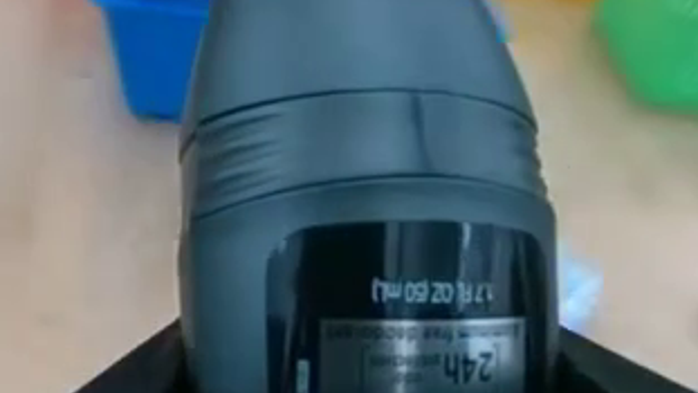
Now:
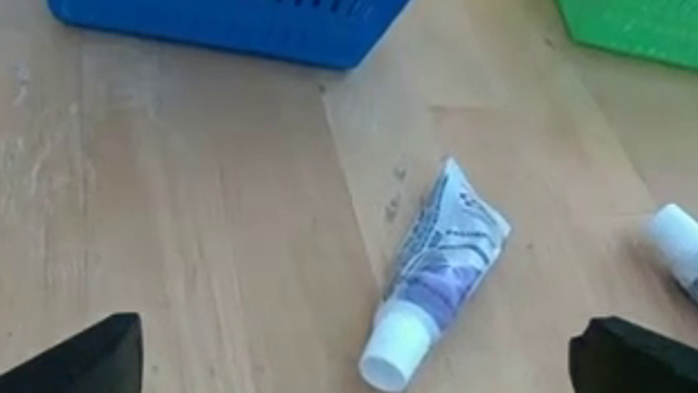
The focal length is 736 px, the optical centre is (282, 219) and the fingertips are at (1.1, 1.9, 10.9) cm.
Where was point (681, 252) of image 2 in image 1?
out of view
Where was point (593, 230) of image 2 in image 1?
[684, 285]
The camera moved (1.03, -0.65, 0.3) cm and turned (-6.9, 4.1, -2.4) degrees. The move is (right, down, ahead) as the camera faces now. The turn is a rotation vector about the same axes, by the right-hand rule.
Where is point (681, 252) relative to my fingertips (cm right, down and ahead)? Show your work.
Match in image 1: out of view, so can't triangulate
Estimated depth ≈ 26.5 cm
Right of the camera = (x - centre x) * depth / focal length = (681 - 282) * 26.5 / 736 = 14.4 cm
Down from the camera = (y - centre y) * depth / focal length = (252 - 219) * 26.5 / 736 = 1.2 cm
From the fingertips = (right, down, depth) - fingertips = (14.4, 1.2, 26.5) - (1.1, 1.9, 10.9) = (13.3, -0.7, 15.6) cm
Is that point where the fingertips would close? no
